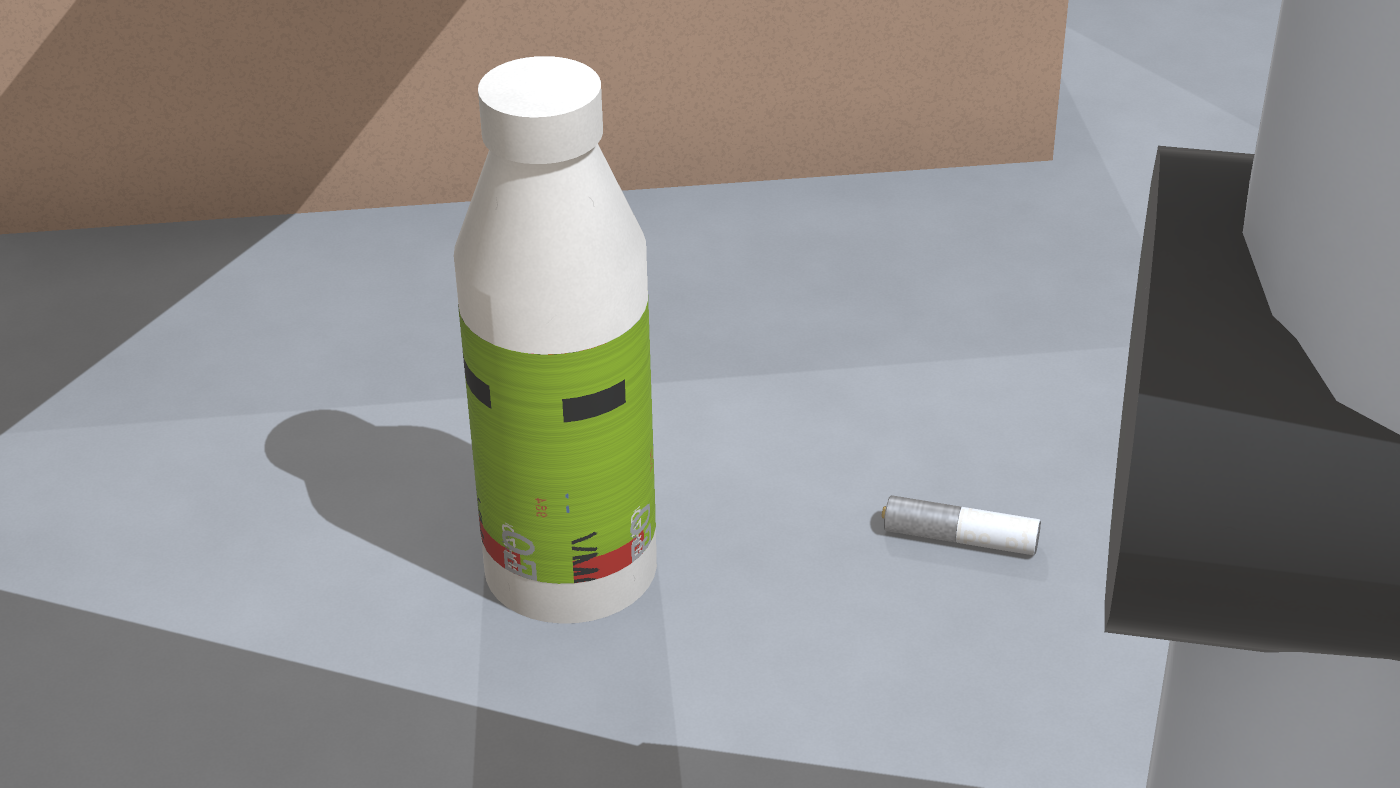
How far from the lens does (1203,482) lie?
13.23 inches

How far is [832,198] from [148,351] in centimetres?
24.3

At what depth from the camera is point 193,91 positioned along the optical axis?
2.448 feet

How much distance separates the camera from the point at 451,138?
76.8 cm

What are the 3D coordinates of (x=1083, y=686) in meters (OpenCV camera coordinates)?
(0.103, 0.078, 0.589)

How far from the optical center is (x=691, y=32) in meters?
0.75

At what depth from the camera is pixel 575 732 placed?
578 millimetres

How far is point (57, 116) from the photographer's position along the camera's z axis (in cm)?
74.6

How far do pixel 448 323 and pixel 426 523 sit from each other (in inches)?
3.97

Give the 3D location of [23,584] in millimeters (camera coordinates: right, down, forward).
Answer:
(-193, 54, 626)

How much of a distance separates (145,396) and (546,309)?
0.20 metres

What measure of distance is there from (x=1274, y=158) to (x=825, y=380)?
37.8cm

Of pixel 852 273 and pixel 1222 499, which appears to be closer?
pixel 1222 499

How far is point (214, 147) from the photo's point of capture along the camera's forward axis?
29.92 inches

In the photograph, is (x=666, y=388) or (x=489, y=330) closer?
(x=489, y=330)

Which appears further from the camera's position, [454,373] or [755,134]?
[755,134]

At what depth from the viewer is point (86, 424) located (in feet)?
2.25
